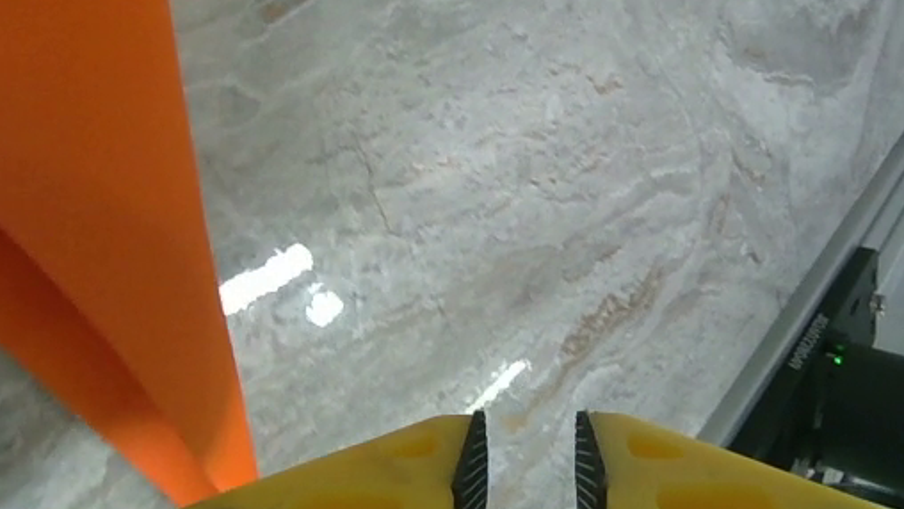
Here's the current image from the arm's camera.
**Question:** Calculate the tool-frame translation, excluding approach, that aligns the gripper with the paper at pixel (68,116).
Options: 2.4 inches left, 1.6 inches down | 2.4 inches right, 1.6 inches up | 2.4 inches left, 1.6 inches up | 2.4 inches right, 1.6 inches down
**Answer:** 2.4 inches left, 1.6 inches up

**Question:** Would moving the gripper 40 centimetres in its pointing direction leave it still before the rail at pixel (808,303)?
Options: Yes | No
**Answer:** No

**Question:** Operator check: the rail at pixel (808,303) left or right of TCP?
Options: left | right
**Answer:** right

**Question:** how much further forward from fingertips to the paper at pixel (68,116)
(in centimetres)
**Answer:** 1.5 centimetres

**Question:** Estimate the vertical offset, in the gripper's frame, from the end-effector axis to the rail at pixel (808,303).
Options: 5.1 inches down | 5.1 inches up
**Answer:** 5.1 inches down

